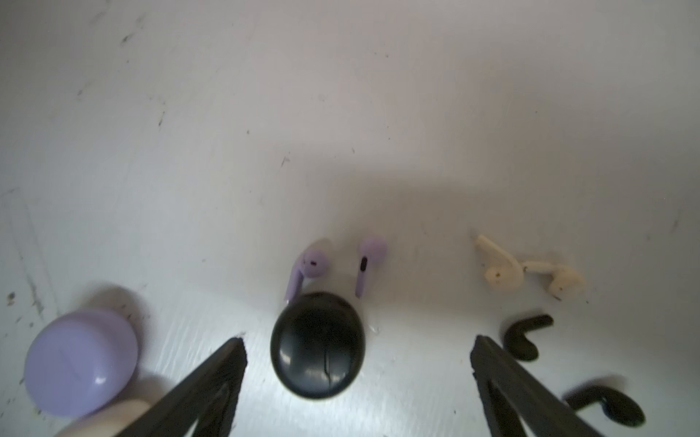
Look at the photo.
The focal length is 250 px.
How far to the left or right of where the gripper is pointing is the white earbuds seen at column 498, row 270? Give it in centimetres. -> Looks like 7.7 centimetres right.
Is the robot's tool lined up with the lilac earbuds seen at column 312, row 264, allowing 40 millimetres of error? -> Yep.
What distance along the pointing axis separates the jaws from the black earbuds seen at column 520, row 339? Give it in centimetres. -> I'd say 2.6 centimetres.
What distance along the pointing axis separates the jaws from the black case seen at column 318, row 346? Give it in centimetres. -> The black case seen at column 318, row 346: 1.9 centimetres.
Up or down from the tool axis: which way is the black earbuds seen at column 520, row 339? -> Go down.
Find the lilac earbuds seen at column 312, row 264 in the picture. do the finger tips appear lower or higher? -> In the picture, the finger tips appear lower than the lilac earbuds seen at column 312, row 264.
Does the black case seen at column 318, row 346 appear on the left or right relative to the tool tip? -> Left, no doubt.
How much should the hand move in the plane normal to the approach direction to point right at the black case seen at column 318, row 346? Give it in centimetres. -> Move the gripper 1.9 centimetres left and 2.3 centimetres down.
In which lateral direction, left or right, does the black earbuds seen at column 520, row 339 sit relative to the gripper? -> I'm going with right.
